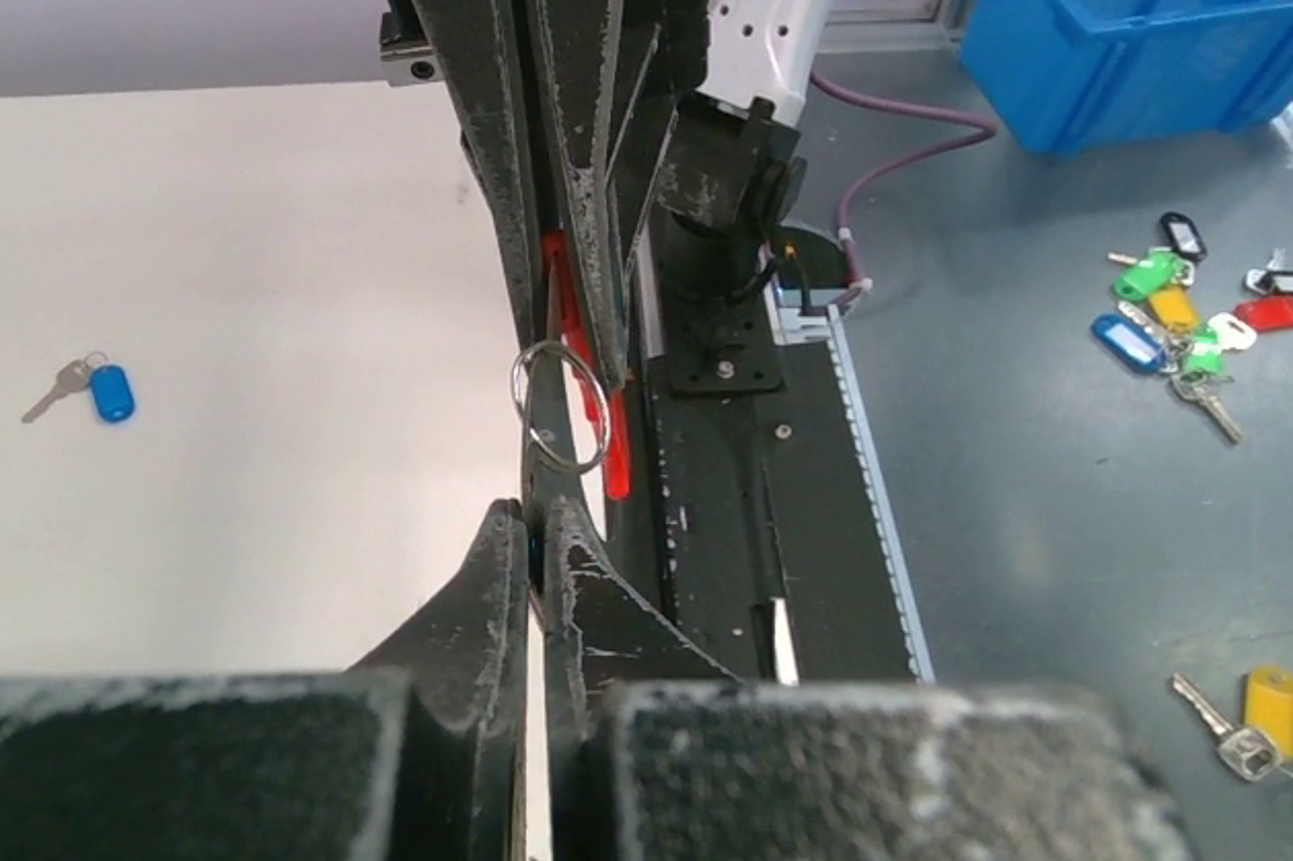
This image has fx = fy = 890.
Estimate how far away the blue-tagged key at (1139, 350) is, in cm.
52.7
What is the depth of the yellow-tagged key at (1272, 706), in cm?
45.7
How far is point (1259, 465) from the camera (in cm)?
51.3
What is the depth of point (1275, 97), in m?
0.650
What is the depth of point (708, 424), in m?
0.541
